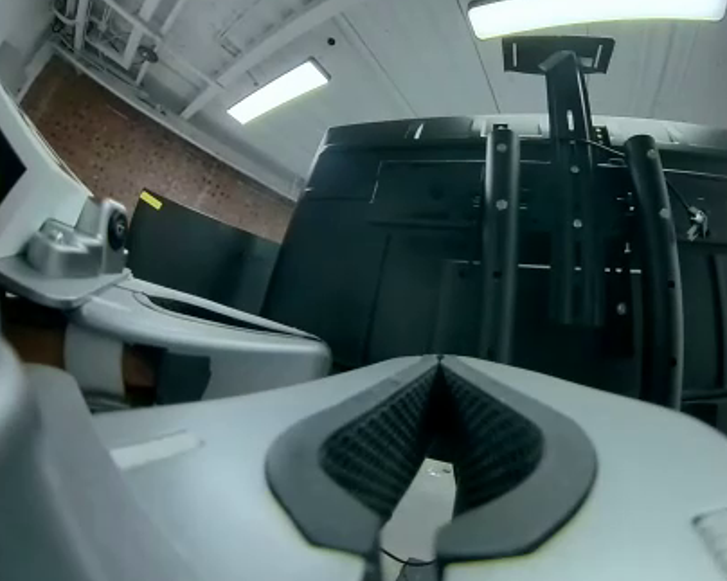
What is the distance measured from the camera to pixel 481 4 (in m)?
0.62

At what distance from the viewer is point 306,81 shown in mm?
1455

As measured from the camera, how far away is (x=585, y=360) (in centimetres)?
28.9

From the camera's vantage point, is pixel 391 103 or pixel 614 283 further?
pixel 391 103

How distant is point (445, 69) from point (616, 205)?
1775 mm

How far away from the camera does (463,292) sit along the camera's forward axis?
40.3 centimetres

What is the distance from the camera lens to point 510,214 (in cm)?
28.5

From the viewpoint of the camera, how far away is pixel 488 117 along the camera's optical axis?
478mm

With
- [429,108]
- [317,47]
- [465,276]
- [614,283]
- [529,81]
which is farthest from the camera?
[429,108]

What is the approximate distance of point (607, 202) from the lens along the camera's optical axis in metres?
0.26

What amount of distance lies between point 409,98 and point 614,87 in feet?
5.07

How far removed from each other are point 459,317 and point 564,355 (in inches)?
6.39

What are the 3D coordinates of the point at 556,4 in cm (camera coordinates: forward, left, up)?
(47.4, -66.5, 107.7)

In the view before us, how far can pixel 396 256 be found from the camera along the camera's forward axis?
48.4cm

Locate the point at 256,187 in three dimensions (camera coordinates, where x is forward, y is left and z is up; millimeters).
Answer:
(3457, 1466, 1277)

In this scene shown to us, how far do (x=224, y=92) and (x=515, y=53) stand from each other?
111.99 inches

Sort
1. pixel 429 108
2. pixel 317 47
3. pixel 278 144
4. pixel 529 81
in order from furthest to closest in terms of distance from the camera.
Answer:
pixel 278 144 → pixel 429 108 → pixel 317 47 → pixel 529 81

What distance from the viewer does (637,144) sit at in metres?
0.20

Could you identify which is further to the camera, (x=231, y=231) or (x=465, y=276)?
(x=231, y=231)

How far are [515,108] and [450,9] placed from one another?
0.92 meters

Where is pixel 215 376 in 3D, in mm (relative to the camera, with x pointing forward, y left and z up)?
(103, 56, -33)

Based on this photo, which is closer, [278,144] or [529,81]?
[529,81]

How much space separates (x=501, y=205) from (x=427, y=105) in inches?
79.58
